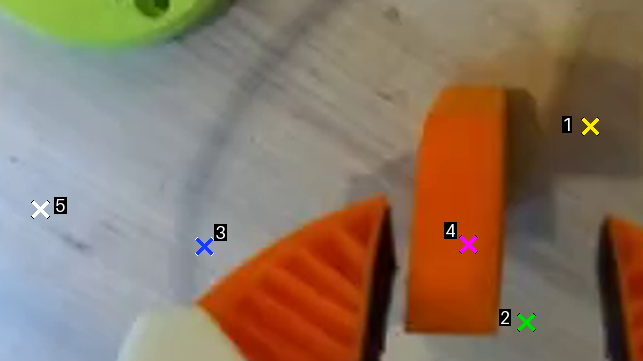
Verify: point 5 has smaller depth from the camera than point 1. No.
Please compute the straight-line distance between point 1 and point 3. 12.7 cm.
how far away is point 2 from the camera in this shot 26.3 cm.
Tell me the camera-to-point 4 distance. 19.1 cm.
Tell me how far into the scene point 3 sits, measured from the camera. 28.0 cm.
